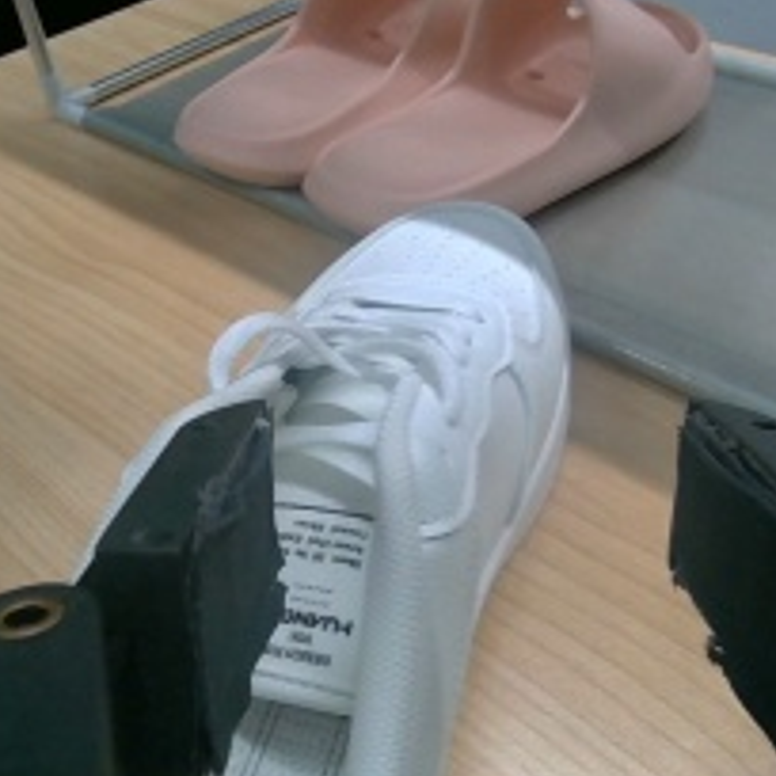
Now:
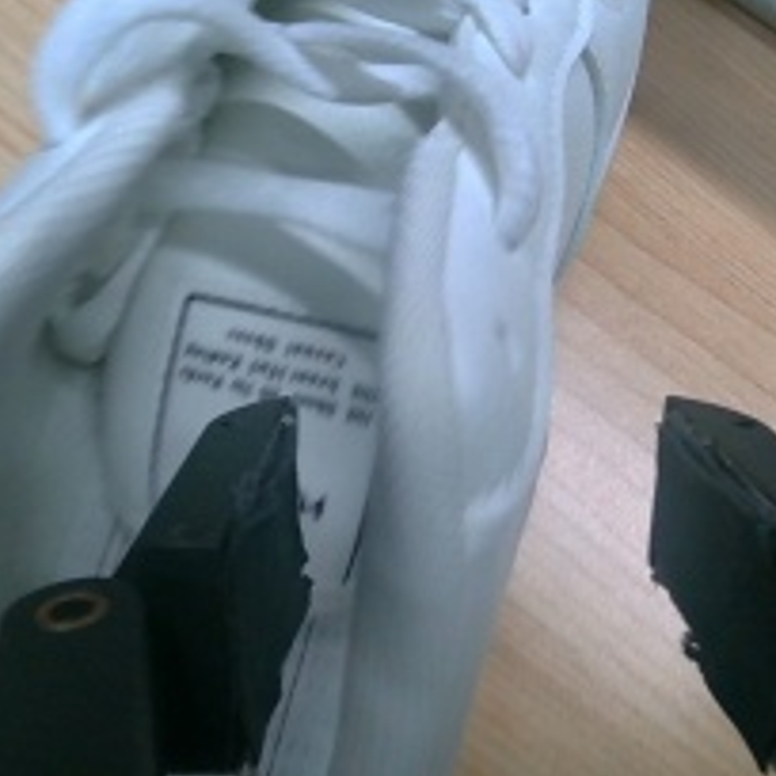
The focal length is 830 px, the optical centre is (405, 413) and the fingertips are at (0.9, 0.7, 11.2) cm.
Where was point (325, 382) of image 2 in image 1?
[354, 548]
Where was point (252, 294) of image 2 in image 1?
[311, 500]
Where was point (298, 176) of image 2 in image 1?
[340, 427]
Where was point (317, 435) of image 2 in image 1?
[349, 579]
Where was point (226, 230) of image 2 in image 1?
[298, 466]
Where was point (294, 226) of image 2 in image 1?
[337, 453]
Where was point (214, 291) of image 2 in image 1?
[289, 500]
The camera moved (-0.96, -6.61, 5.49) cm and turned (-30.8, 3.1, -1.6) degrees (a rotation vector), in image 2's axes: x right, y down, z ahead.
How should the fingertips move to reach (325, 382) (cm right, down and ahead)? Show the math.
In image 1: (354, 548)
Lens distortion: small
Corrected for the turn = (354, 548) rotated by (30.8, -3.1, 1.6) degrees = (306, 82)
Parallax in y = 82 − 382 = -300 px
Pixels from centre = 82 − 413 = -331 px
Depth = (focal length × move down − pixels from centre × move ahead) / parallax = (830 × (-6.61) − (-331) × 5.49) / (-300) = (-5486.3 − (-1817.19)) / (-300) = -3669.11 / (-300) = 12.2 cm
Right of the camera = (x − centre x) × depth / focal length = (325 − 405) × 12.2 / 830 = -1.2 cm
Down from the camera = (y − centre y) × depth / focal length = (382 − 413) × 12.2 / 830 = -0.5 cm
From the fingertips = (right, down, depth) − fingertips = (-1.2, -0.5, 12.2) − (0.9, 0.7, 11.2) = (-2.1, -1.2, 1.0) cm
If I closed now, would that point be between the fingertips? maybe
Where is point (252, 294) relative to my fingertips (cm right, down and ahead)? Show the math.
In image 1: (311, 500)
Lens distortion: small
Corrected for the turn = (311, 500) rotated by (30.8, -3.1, 1.6) degrees = (257, 24)
Parallax in y = 24 − 294 = -270 px
Pixels from centre = 24 − 413 = -389 px
Depth = (focal length × move down − pixels from centre × move ahead) / parallax = (830 × (-6.61) − (-389) × 5.49) / (-270) = (-5486.3 − (-2135.61)) / (-270) = -3350.69 / (-270) = 12.4 cm
Right of the camera = (x − centre x) × depth / focal length = (252 − 405) × 12.4 / 830 = -2.3 cm
Down from the camera = (y − centre y) × depth / focal length = (294 − 413) × 12.4 / 830 = -1.8 cm
From the fingertips = (right, down, depth) − fingertips = (-2.3, -1.8, 12.4) − (0.9, 0.7, 11.2) = (-3.2, -2.5, 1.2) cm
If I closed now, would that point be between the fingertips? no
